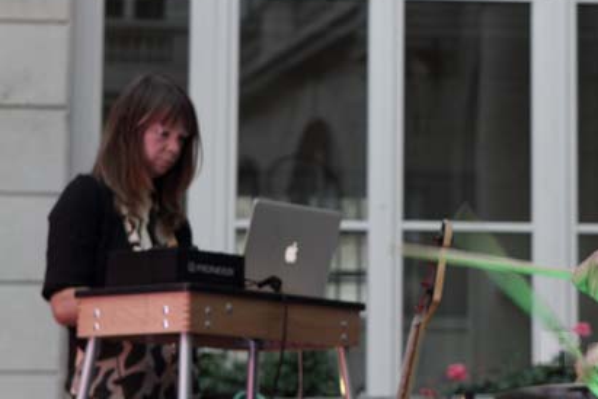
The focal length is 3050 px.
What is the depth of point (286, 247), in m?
8.863
